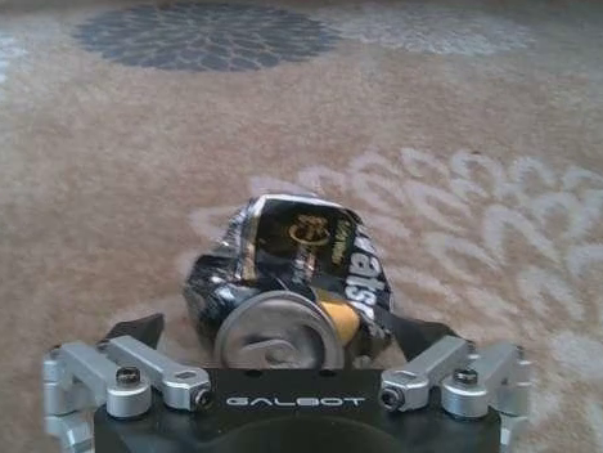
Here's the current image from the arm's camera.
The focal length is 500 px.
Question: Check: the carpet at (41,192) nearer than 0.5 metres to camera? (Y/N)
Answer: Y

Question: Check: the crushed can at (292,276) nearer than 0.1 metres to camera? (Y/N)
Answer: N

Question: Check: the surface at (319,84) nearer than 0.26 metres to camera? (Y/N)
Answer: N

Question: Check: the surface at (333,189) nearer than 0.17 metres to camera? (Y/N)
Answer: N

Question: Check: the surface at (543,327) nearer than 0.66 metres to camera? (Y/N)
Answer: Y

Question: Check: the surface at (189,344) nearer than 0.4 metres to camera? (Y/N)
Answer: Y

